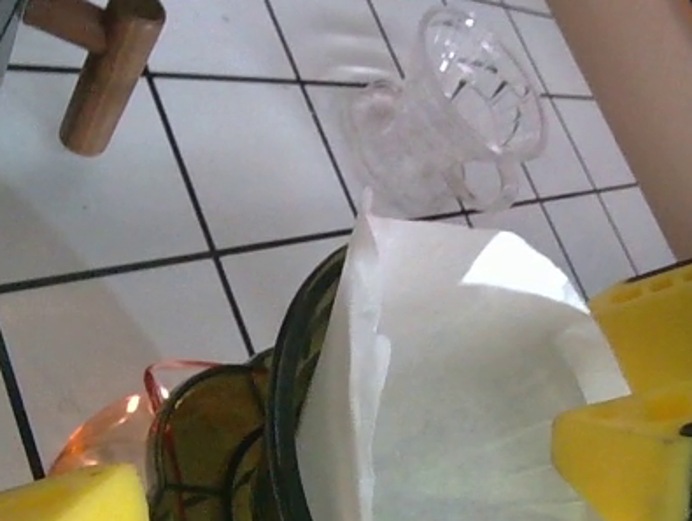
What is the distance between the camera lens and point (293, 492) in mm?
125

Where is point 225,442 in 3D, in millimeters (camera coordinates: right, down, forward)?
(-33, 51, 199)

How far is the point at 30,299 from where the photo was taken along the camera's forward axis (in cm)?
27.9

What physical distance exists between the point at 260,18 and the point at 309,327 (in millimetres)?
331

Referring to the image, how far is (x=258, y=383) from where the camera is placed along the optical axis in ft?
0.695

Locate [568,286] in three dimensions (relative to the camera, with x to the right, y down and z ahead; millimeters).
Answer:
(58, 7, 175)

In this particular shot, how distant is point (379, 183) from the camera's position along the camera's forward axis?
0.431 meters

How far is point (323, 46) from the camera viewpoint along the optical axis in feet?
1.485

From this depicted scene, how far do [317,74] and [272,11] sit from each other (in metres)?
0.048

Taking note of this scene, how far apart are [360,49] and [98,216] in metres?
0.238

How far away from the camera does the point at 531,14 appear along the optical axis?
2.224ft

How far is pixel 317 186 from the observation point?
0.398 metres

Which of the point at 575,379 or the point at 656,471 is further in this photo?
the point at 575,379

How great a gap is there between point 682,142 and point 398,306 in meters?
0.653

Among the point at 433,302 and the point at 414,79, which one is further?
the point at 414,79

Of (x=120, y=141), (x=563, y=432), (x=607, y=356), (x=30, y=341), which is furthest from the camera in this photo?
(x=120, y=141)

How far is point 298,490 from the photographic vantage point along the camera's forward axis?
0.413 ft

